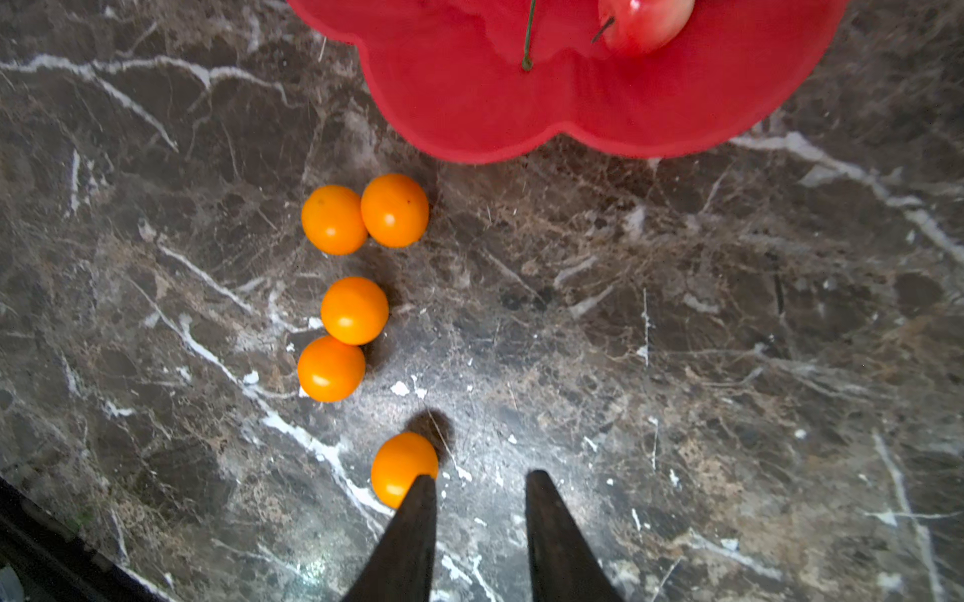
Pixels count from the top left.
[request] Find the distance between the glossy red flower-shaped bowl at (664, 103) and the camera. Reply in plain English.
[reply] The depth is 12.6 centimeters.
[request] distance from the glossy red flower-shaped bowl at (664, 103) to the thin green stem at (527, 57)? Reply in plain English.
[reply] Roughly 7.2 centimeters.
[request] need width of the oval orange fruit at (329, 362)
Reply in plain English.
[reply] 3.2 centimeters or so.
